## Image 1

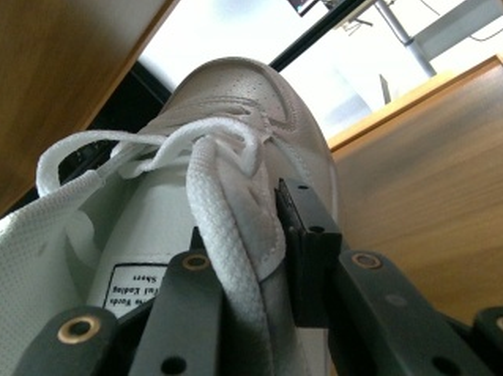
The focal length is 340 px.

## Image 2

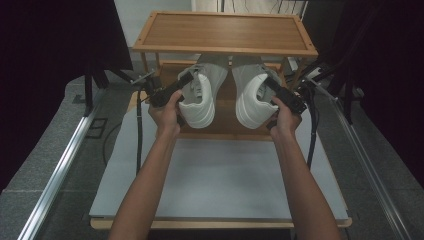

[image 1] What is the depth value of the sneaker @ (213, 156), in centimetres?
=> Estimated at 9.7 centimetres.
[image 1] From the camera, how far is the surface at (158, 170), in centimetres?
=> Looks like 15.0 centimetres.
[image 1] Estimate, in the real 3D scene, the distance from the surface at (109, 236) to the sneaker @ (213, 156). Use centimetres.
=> ~6.6 centimetres
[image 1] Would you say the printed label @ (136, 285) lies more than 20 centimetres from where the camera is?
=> no
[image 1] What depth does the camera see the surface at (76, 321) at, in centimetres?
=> Depth: 5.9 centimetres.
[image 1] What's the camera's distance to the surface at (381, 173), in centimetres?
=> 23.2 centimetres, roughly.
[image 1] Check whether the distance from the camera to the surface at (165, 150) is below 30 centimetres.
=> yes
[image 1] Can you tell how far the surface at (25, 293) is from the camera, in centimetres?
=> Somewhere near 8.5 centimetres.
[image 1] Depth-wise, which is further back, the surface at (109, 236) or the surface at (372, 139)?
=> I'd go with the surface at (372, 139).
